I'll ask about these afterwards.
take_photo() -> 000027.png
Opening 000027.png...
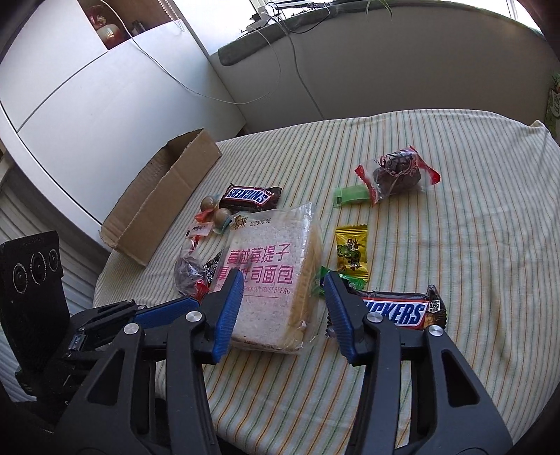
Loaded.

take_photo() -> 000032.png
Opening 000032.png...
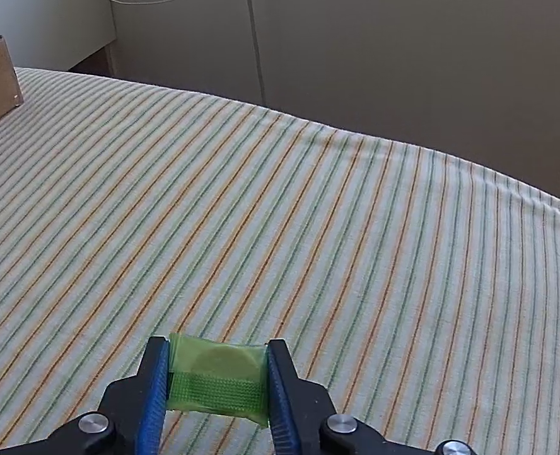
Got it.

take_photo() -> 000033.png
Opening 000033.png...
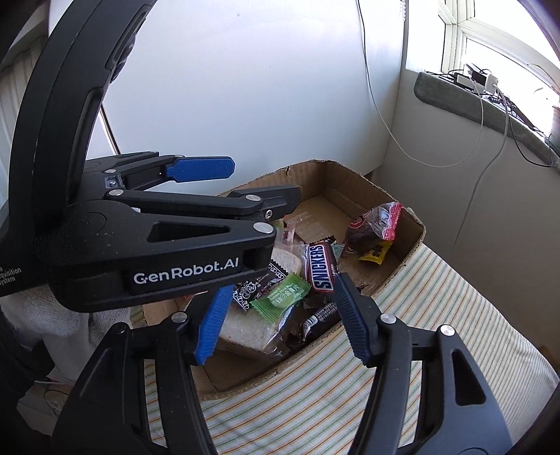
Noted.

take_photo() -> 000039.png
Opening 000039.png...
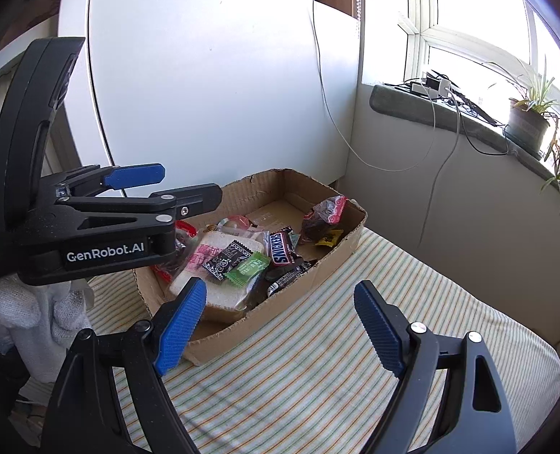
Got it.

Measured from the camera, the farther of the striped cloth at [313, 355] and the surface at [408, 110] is the surface at [408, 110].
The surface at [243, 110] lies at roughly 32.8 cm from the camera.
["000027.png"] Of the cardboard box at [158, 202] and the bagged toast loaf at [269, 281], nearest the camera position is the bagged toast loaf.
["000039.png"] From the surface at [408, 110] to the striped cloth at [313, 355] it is 57.8 cm.
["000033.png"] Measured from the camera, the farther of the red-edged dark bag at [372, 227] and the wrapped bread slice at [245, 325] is the red-edged dark bag.
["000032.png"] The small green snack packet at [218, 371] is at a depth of 10.3 cm.
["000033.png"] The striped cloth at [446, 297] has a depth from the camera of 18.5 cm.
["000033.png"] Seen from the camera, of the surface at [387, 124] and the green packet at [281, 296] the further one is the surface at [387, 124].
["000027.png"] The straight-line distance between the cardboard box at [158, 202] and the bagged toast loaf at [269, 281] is 23.2 cm.
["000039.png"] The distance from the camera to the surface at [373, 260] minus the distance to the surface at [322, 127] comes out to -22.0 cm.
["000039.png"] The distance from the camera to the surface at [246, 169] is 40.2 cm.
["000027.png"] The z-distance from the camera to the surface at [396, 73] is 42.2 cm.
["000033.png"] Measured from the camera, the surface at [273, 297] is 16.0 cm away.
